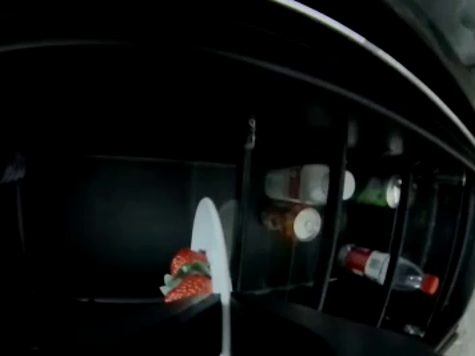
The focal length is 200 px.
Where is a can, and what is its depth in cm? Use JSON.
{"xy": [300, 223], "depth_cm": 30.0}
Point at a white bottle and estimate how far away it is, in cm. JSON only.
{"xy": [300, 183], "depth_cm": 27.8}
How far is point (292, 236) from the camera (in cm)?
30.8
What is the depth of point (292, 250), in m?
0.396
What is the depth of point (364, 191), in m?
0.361
